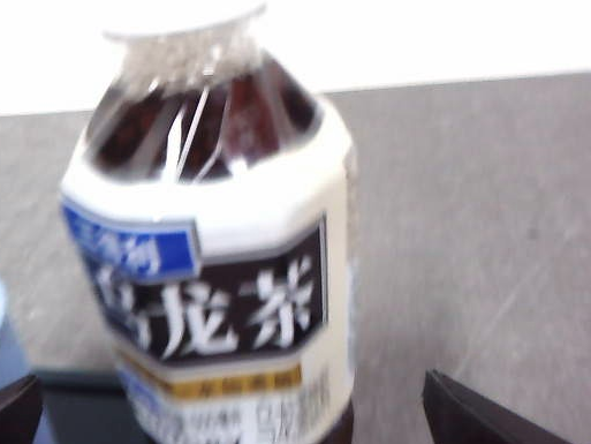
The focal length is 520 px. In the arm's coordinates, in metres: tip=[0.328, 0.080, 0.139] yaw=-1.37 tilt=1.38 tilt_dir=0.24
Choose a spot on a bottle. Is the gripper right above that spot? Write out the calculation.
Bottle: pixel (205, 190)
Spot straight below the gripper: (235, 389)
Error right in the picture ≈ 0.004 m
Error up in the picture ≈ 0.003 m
Picture right, in the arm's axes = (cos(yaw), sin(yaw)) = (cos(-1.37), sin(-1.37)) = (0.199, -0.980)
Picture up, in the arm's axes = (-sin(yaw), cos(yaw)) = (0.980, 0.199)
Move = error right × picture right + error up × picture up = 0.004 × (0.199, -0.980) + 0.003 × (0.980, 0.199) = (0.004, -0.003) m
Target = tip + move = (0.328, 0.080) + (0.004, -0.003) = (0.332, 0.077) m
Length of the move = √(0.004² + (-0.003)²) = 0.005 m
Lined up (within 0.02 m)? 0.005 < 0.02, so yes
